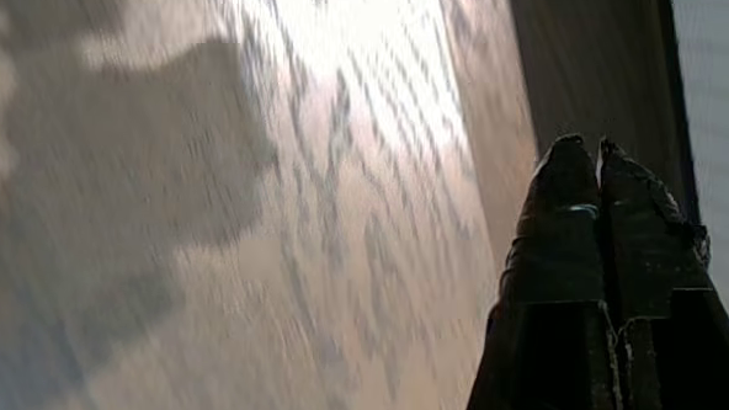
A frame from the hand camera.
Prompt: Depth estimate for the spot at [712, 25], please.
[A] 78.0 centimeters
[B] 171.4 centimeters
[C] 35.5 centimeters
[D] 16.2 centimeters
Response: C

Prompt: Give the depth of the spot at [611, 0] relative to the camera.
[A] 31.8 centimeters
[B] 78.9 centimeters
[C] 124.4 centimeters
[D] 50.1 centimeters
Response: D

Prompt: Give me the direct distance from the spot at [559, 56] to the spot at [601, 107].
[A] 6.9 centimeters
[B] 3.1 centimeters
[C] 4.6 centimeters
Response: C

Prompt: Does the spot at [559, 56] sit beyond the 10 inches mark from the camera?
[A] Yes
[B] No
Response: A

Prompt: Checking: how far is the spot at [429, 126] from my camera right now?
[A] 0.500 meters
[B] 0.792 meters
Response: A

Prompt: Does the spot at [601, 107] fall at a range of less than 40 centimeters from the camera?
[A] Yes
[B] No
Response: B

